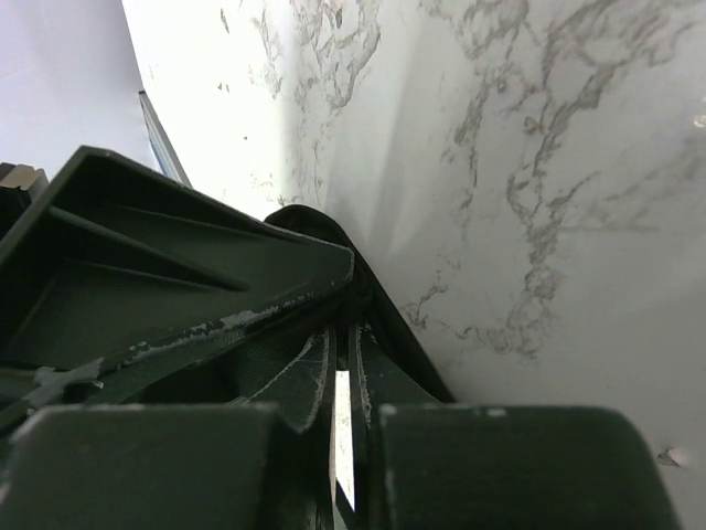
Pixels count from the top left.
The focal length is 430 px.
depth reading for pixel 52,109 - 54 cm
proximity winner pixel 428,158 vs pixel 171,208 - pixel 428,158
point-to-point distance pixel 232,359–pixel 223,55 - 16 cm
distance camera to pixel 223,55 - 20 cm
